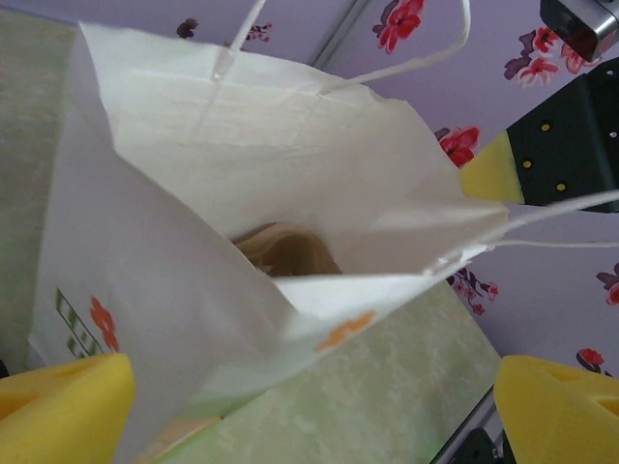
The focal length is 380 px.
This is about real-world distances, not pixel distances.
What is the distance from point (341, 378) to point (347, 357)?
3.0cm

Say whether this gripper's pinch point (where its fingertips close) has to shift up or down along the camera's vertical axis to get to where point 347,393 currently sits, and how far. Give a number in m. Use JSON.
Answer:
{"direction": "down", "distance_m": 0.151}

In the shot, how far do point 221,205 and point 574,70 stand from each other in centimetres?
59.4

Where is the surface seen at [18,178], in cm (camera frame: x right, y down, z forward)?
(-27.4, -5.0, 35.4)

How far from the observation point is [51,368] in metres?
0.081

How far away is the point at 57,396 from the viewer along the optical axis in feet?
0.227

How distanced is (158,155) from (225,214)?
0.301ft

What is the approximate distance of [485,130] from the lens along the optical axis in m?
0.661

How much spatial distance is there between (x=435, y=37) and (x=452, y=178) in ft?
1.888

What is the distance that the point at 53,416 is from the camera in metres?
0.067

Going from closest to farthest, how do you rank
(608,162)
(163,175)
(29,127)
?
(608,162)
(163,175)
(29,127)

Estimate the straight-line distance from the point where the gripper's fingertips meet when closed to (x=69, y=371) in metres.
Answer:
0.054

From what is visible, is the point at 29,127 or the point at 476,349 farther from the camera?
the point at 476,349

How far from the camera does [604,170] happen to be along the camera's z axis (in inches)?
6.14

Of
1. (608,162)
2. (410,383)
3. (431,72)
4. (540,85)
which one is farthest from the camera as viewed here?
(431,72)

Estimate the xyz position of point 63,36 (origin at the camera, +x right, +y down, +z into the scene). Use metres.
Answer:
(-0.327, -0.260, 0.500)

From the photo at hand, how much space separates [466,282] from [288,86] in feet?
2.024

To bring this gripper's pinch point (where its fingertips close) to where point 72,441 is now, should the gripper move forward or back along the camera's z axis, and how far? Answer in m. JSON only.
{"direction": "back", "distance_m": 0.023}

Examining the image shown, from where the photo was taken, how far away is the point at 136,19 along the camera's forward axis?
23.39 inches

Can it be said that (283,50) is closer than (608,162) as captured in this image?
No

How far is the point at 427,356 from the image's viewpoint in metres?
0.536

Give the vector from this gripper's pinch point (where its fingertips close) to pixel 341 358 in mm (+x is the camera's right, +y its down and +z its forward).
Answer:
(37, 119, 352)

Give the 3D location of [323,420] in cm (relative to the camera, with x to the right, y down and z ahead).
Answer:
(1.4, 19.3, 38.5)

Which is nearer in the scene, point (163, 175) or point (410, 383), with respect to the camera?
point (163, 175)

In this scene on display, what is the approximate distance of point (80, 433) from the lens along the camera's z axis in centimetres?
7.5

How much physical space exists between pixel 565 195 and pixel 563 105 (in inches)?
1.53

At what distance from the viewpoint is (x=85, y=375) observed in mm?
77
